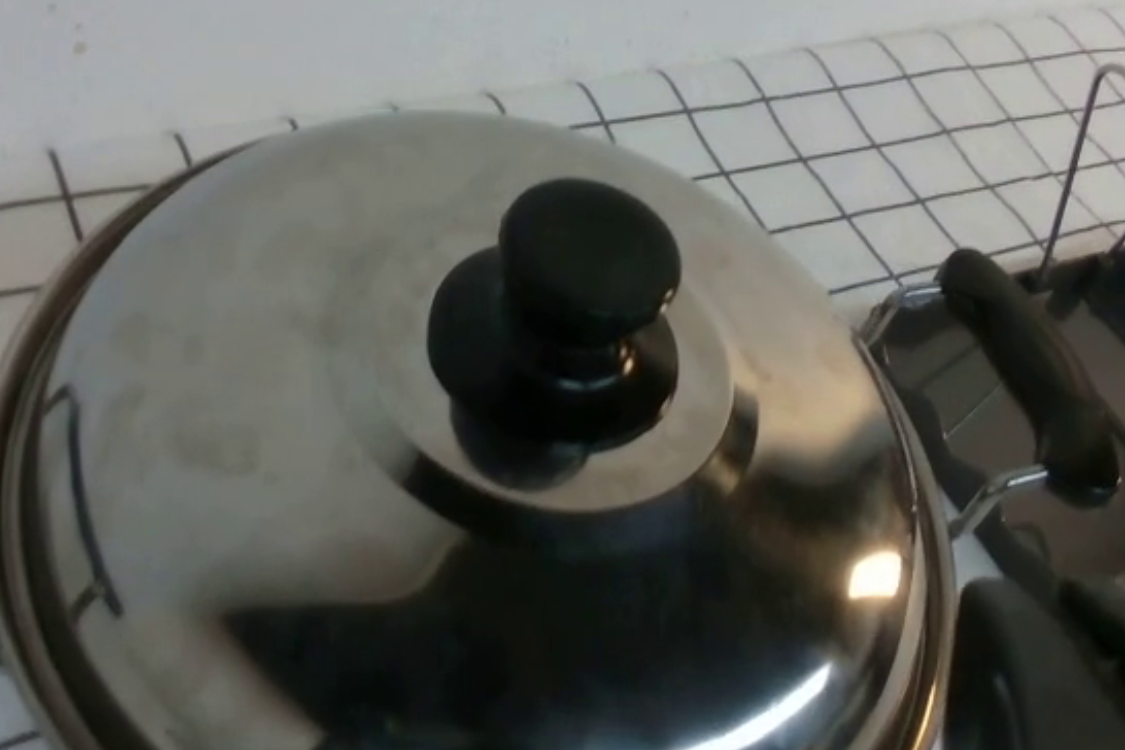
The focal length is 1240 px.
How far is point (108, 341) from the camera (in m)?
0.285
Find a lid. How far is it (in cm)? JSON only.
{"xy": [474, 474], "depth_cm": 25.8}
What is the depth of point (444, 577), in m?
0.247
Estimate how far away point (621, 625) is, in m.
0.249
